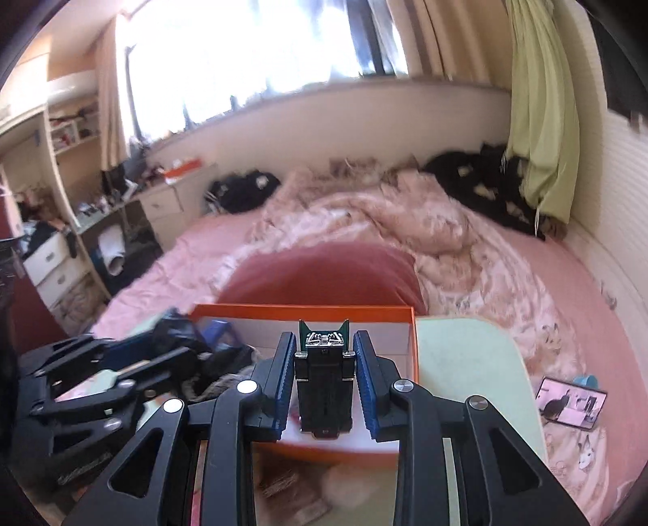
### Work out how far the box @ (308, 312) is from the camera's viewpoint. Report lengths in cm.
23.4 cm from the camera.

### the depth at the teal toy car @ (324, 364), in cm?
Maybe 10.8 cm.

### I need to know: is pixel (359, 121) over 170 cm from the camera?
No.

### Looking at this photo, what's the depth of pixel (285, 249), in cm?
That's 41.1 cm.

